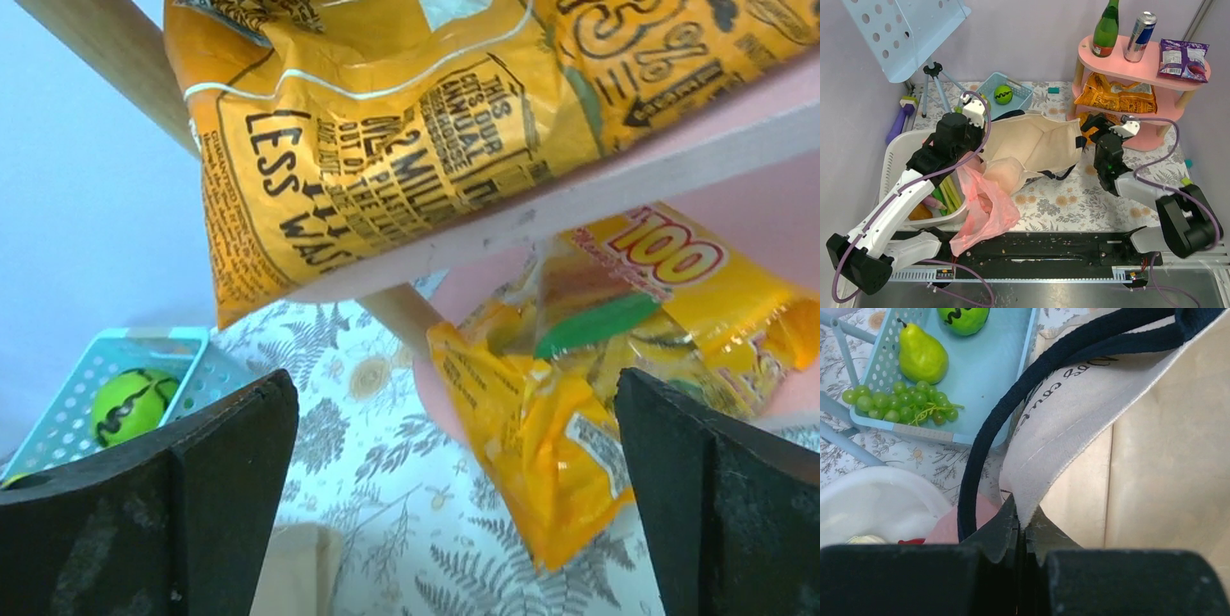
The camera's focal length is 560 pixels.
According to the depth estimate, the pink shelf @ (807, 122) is 0.121 m from the camera.
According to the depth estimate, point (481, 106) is 0.135 m from the camera.
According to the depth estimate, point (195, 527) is 0.096 m from the camera.
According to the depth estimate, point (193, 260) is 0.569 m from the camera.
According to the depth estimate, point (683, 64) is 0.122 m from the camera.
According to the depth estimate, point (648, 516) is 0.121 m from the camera.
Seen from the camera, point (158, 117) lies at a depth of 0.242 m.
